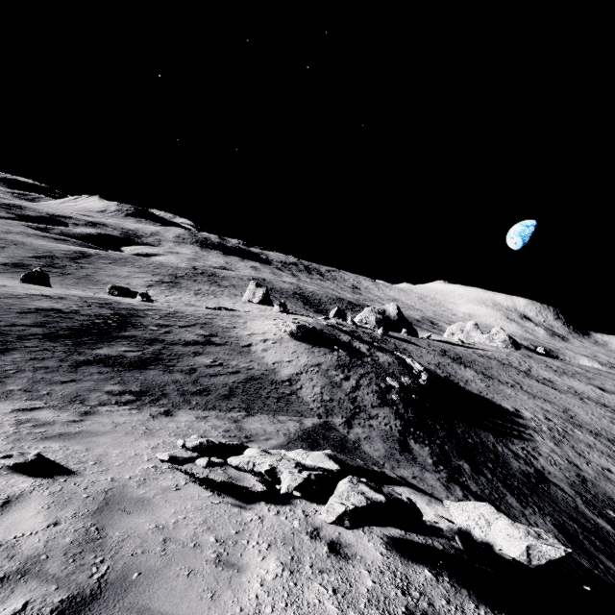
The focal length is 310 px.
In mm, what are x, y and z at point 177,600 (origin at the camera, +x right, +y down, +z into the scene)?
(-1265, 2844, 2988)

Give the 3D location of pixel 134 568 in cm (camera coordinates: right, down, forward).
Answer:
(-181, 273, 321)

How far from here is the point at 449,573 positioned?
11.9ft

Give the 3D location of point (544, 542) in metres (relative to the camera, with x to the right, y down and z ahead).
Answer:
(2.91, 2.88, 3.77)

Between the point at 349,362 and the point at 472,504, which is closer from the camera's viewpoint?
the point at 472,504

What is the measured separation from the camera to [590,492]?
56.0 ft

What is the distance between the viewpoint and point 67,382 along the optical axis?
912 centimetres

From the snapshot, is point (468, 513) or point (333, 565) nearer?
point (333, 565)

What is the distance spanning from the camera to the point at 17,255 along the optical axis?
52688 millimetres

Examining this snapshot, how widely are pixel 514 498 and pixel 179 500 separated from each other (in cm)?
1462

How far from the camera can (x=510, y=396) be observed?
33906 millimetres

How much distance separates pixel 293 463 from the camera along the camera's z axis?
5133mm

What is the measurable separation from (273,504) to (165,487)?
5.71ft

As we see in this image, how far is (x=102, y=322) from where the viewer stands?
1612 centimetres

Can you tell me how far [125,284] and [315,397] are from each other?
171 ft

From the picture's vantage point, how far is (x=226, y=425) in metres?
9.35

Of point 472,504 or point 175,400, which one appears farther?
point 175,400

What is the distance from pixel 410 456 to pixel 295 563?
11.4 meters

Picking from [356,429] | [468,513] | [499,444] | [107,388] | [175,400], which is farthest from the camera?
[499,444]

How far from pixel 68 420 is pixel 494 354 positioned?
74.8 metres

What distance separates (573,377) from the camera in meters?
62.8

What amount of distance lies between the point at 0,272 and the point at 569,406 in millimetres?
74869

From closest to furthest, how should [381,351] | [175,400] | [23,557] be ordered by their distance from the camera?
[23,557] → [175,400] → [381,351]
